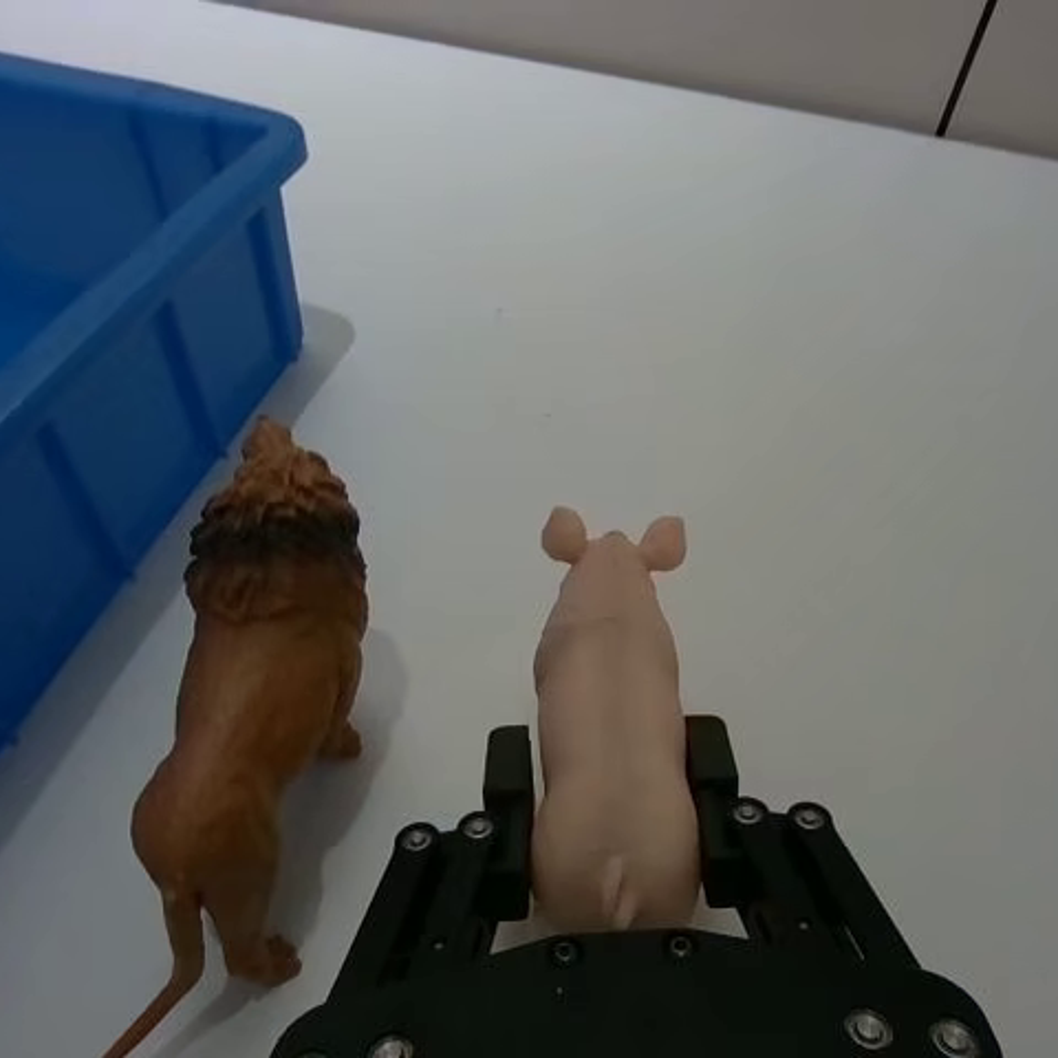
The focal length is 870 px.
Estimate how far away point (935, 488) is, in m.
0.271
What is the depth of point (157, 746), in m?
0.195
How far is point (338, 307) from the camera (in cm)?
30.7
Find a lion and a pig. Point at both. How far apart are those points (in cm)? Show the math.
Lion: pixel (267, 664), depth ≈ 15.5 cm
Pig: pixel (607, 686), depth ≈ 15.9 cm
Offset in the image plane ≈ 6.1 cm
Depth offset = 15.9 - 15.5 = 0.4 cm
Distance = √(offset in the image plane² + depth offset²) = √(6.1² + 0.4²) = 6.1 cm
